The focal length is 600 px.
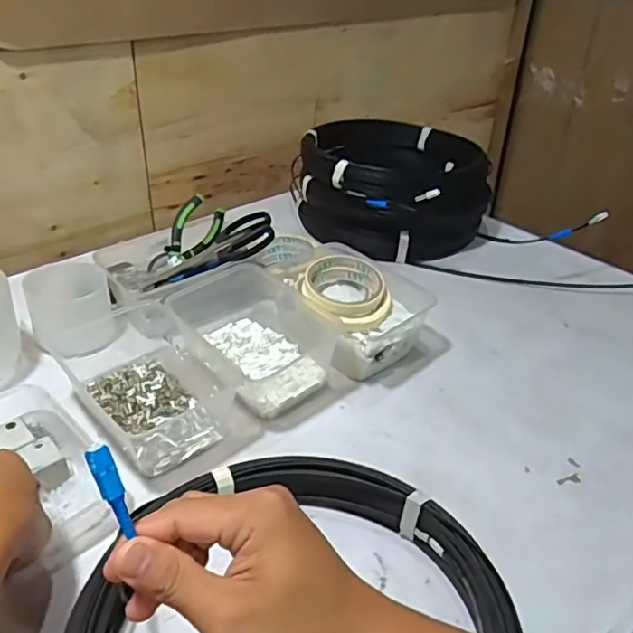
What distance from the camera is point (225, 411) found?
0.589 metres

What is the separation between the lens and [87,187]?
36.39 inches

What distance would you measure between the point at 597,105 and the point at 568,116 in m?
0.076

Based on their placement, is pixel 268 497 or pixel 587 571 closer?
pixel 268 497

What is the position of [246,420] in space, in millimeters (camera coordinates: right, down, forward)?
(-68, 100, 585)

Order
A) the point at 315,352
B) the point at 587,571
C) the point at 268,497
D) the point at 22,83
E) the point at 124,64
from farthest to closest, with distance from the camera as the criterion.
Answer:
the point at 124,64, the point at 22,83, the point at 315,352, the point at 587,571, the point at 268,497

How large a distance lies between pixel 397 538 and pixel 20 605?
0.279 meters

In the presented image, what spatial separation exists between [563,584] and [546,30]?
1297 millimetres

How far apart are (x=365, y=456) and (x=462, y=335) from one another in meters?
0.226

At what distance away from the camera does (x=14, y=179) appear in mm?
847

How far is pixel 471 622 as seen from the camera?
410 mm

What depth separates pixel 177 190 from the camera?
3.399 feet

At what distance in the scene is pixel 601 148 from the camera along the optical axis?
1365 millimetres

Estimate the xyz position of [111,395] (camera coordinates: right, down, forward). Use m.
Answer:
(-0.200, 0.077, 0.588)

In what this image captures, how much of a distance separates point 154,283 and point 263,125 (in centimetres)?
49.7

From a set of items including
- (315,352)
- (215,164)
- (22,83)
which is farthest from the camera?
(215,164)

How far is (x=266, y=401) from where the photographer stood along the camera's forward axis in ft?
1.922

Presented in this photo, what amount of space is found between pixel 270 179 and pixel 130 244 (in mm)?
466

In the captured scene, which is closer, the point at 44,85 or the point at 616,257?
the point at 44,85

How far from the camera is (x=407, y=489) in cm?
47.0

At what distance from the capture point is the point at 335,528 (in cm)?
49.0

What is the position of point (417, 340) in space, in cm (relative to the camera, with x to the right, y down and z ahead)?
(11.6, 2.8, 69.4)

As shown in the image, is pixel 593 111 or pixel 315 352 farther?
pixel 593 111
